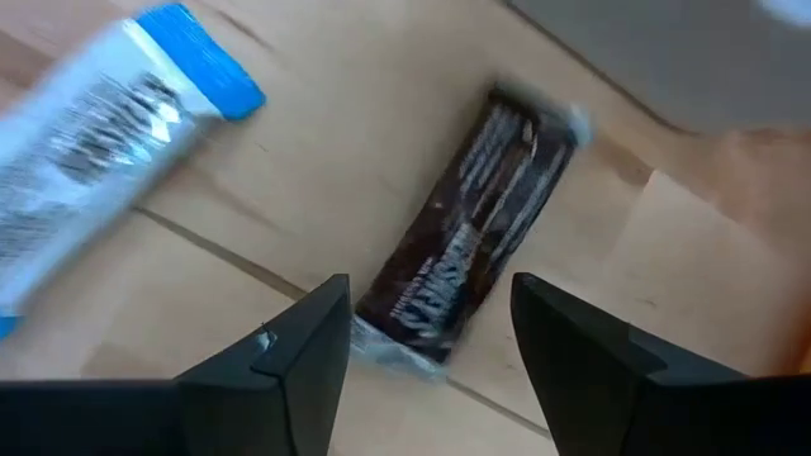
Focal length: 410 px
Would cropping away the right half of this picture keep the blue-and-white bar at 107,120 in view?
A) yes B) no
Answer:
A
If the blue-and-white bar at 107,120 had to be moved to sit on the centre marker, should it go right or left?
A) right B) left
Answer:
A
